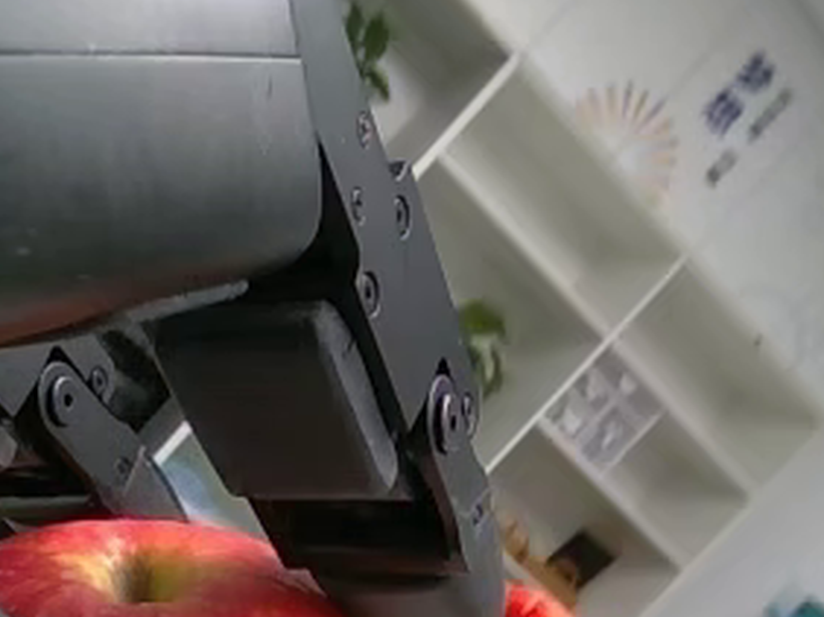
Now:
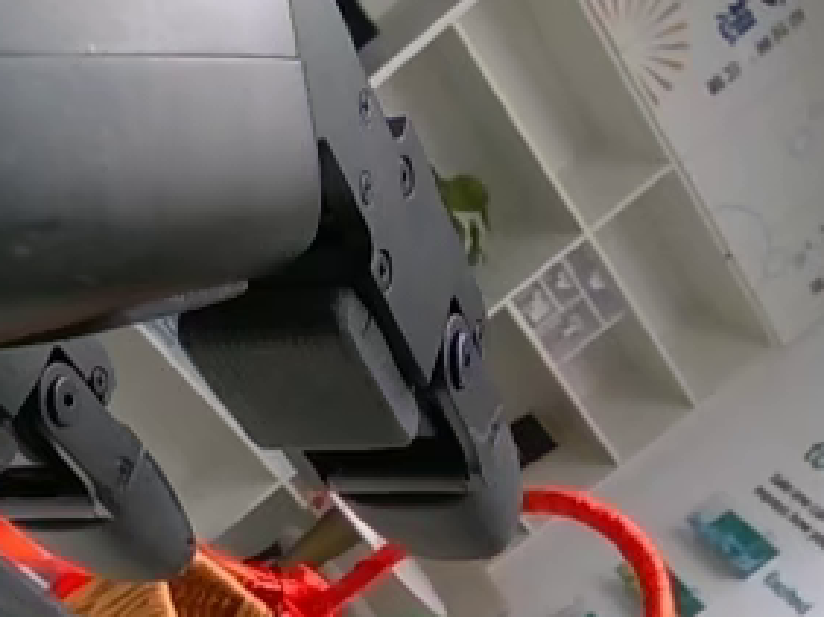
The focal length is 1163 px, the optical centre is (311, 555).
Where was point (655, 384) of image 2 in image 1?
[706, 481]
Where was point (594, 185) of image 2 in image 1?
[610, 291]
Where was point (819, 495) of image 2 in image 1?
out of view
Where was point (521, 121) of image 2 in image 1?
[524, 239]
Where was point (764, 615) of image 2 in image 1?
out of view
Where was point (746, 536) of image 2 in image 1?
out of view
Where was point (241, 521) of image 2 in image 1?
out of view
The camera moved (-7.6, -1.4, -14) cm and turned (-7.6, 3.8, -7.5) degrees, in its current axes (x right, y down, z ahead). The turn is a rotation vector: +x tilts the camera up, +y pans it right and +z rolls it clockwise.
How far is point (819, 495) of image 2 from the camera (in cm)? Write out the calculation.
In image 1: out of view, so can't triangulate
Estimated depth ≈ 347.2 cm
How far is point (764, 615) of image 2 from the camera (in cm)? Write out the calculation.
In image 1: out of view, so can't triangulate
Estimated depth ≈ 332.4 cm
